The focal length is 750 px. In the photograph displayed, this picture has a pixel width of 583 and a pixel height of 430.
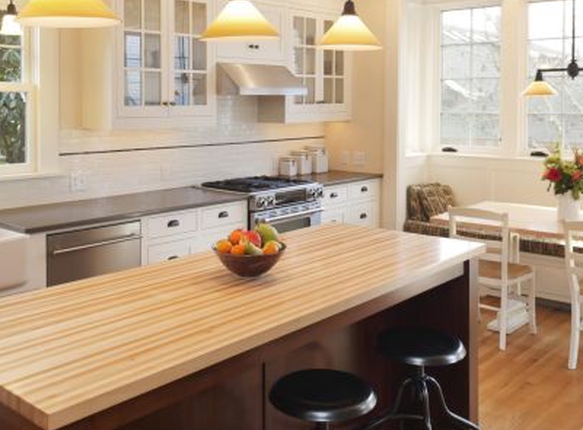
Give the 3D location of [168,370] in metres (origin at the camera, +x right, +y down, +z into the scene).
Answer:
(-0.31, 0.39, 1.88)

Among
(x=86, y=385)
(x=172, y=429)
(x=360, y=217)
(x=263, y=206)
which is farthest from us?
(x=360, y=217)

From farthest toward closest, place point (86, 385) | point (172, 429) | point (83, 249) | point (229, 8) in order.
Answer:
point (83, 249) > point (229, 8) > point (172, 429) > point (86, 385)

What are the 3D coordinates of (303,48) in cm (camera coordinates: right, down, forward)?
(10, -135, 617)

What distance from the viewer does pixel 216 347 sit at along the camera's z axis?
204 cm

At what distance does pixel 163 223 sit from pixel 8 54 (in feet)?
4.53

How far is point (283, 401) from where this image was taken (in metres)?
2.51

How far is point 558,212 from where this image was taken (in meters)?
5.32

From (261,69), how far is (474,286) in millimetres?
2784

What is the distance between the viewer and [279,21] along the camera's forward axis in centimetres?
585

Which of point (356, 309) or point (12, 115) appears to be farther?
point (12, 115)

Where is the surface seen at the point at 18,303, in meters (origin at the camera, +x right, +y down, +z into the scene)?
(-0.91, 0.30, 2.46)

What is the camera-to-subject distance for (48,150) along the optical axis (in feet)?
15.4

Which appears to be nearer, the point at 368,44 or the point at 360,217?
the point at 368,44

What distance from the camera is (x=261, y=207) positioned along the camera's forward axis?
209 inches

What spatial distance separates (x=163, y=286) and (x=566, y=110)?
505 cm

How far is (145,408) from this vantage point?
1861 millimetres

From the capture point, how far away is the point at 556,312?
19.9ft

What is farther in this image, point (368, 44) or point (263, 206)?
point (263, 206)

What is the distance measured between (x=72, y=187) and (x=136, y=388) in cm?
331

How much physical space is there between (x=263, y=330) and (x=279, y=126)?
4.40 meters

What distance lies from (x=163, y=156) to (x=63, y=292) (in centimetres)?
293

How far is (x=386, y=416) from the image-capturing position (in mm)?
3185
